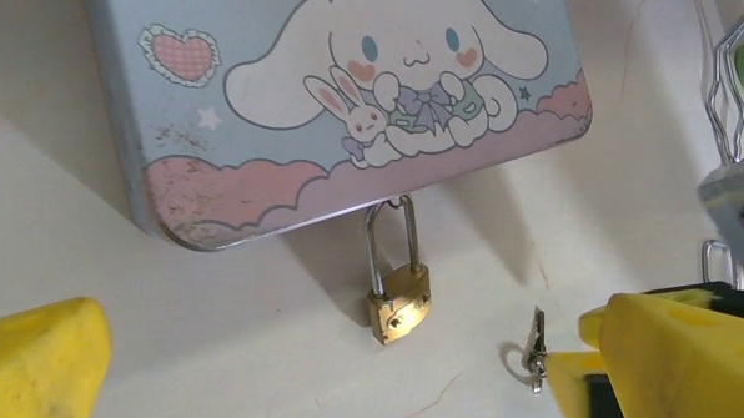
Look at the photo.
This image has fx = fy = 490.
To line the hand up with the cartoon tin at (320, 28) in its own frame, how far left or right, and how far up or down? 10 millimetres to the left; 37 millimetres up
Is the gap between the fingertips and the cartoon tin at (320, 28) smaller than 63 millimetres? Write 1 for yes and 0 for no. 0
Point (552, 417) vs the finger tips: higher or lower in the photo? lower
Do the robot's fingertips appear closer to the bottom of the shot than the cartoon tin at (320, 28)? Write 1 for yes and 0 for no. 1
